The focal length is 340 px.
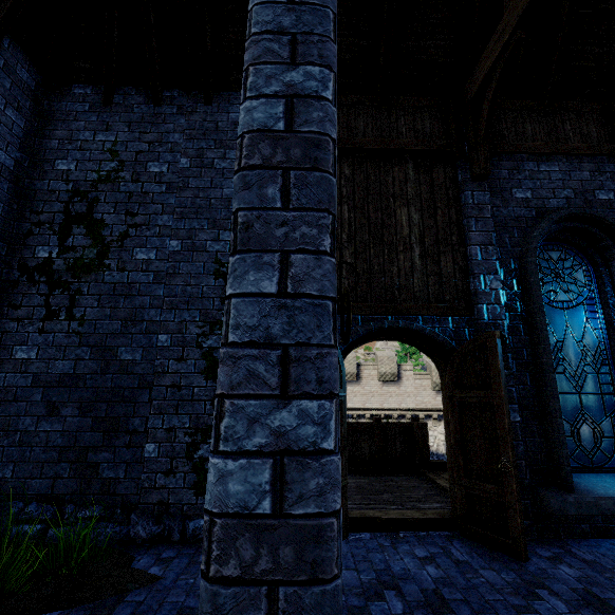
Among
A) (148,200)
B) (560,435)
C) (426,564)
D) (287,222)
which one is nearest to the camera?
(287,222)

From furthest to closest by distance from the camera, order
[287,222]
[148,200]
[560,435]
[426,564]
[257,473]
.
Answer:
[148,200] → [560,435] → [426,564] → [287,222] → [257,473]

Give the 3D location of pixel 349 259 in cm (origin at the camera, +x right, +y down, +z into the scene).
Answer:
(67, -78, 542)

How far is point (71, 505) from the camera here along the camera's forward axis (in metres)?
4.50

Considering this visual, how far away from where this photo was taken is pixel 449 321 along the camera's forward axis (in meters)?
5.25

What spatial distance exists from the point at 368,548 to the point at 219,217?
510 cm

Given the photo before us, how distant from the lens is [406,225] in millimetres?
5572

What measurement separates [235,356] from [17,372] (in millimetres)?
5282

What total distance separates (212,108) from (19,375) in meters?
5.22

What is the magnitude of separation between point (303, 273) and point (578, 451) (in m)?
6.03

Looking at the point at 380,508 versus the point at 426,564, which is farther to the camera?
the point at 380,508

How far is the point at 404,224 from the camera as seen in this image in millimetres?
5576

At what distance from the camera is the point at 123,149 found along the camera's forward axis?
5722 mm

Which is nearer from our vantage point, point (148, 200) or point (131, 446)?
point (131, 446)

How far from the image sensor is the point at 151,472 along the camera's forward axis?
4611 mm

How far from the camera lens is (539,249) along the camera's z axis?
19.3ft

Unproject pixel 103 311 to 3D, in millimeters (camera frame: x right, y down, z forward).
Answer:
(-3057, 52, 5091)

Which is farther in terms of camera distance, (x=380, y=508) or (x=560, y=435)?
(x=380, y=508)

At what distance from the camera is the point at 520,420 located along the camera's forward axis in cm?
484

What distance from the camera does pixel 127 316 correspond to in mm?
5082

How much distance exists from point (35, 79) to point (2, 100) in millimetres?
952

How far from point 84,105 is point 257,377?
7.06 metres

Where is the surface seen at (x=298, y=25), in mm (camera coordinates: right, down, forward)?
(-45, -1445, 1703)
